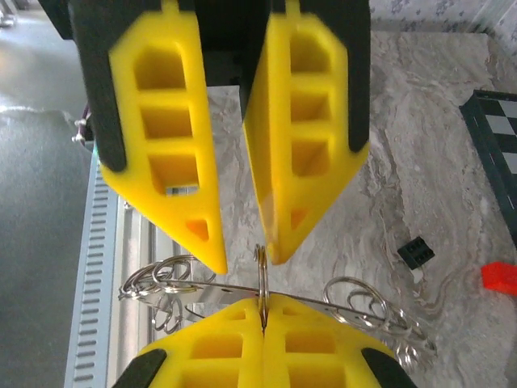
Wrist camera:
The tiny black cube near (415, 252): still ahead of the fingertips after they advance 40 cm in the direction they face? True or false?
false
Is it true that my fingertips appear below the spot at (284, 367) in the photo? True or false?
false
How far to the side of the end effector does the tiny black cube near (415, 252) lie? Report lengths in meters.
0.205 m to the right
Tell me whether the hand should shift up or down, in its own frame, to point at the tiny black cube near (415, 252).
down
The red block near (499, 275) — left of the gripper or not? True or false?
false
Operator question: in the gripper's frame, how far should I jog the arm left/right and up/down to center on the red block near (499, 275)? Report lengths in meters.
0.308 m to the right, then 0.193 m down
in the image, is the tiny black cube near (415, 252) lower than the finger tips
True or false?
false
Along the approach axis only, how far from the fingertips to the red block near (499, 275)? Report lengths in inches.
9.8 in
